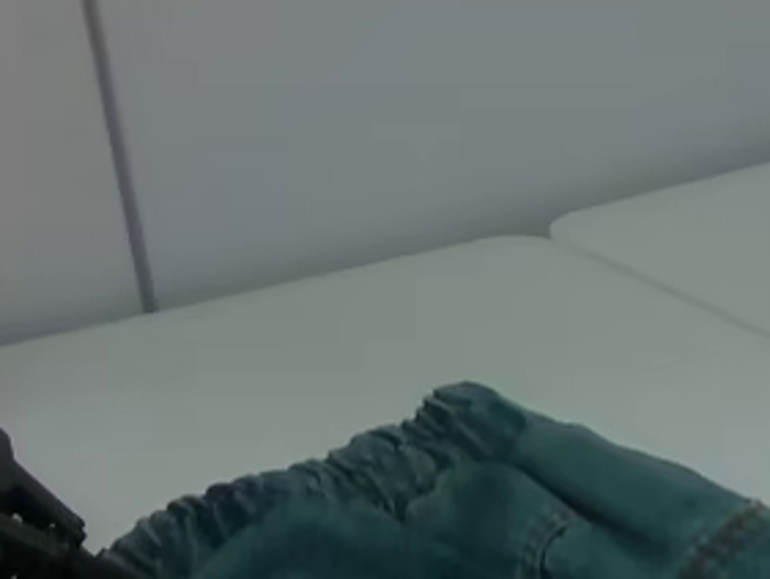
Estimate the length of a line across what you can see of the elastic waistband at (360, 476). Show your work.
Actual size ≈ 12.5 cm
Edge pixels: (136, 572), (519, 409)
Size in the image = √((519 − 136)² + (572 − 409)²) = 416 px
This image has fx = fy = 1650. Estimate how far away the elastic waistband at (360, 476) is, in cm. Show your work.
Distance = focal length × actual size ÷ size in the image = 1650 × 12.5 ÷ 416 = 49.6 cm
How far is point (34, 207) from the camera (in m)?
0.754
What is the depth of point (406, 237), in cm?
84.2
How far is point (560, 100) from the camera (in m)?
0.853
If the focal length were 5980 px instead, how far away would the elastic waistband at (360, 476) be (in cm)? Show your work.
Distance = focal length × actual size ÷ size in the image = 5980 × 12.5 ÷ 416 = 179.7 cm
